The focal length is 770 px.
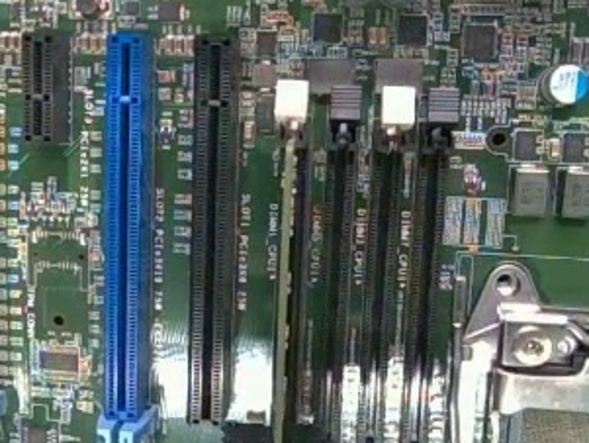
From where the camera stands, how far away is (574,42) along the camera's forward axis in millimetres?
172

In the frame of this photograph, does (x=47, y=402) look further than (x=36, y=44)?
Yes

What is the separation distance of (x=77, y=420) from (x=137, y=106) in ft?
0.270

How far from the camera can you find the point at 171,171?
18.3cm

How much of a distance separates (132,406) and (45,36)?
0.090m

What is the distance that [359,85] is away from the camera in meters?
0.175

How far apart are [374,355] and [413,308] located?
0.048 feet

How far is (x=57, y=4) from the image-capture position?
0.180 metres

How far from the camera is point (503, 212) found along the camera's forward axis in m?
0.178

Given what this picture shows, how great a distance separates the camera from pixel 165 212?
18.5 centimetres

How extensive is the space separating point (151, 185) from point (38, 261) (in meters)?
0.036

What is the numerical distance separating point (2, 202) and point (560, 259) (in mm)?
134

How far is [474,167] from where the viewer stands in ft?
0.582

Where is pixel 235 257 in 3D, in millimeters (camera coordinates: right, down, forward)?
(-14, 9, 184)

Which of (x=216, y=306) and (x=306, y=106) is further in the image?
(x=216, y=306)

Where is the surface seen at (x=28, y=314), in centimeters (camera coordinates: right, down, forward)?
(-6.7, 2.4, 19.2)

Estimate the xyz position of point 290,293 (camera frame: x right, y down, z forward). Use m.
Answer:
(-0.001, 0.017, 0.183)

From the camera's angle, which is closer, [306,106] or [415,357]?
[306,106]

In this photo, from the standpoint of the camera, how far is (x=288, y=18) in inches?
6.93

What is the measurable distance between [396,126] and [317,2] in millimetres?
37

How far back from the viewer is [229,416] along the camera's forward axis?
7.46 inches
